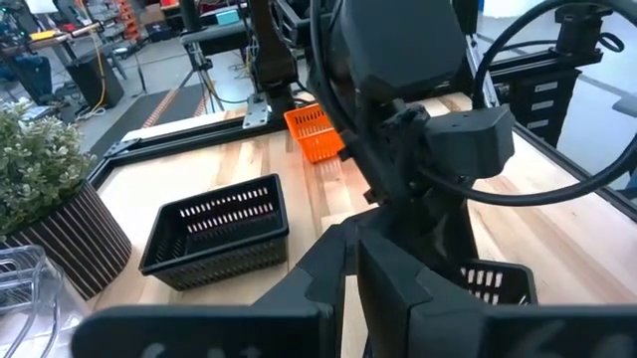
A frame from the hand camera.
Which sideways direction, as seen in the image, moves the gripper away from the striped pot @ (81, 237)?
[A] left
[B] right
B
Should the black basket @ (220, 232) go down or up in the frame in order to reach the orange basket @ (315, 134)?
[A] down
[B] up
B
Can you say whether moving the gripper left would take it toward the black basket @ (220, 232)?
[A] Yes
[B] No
A
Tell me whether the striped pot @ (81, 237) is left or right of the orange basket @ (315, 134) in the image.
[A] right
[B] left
B
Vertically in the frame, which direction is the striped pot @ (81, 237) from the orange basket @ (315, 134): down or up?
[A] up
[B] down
B
